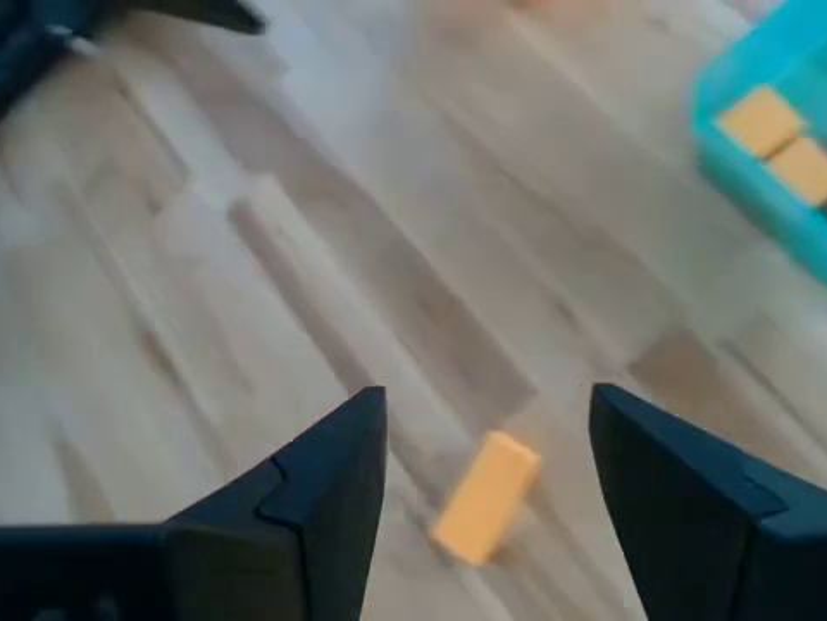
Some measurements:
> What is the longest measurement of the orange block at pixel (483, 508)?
about 0.065 m
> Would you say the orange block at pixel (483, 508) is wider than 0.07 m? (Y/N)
N
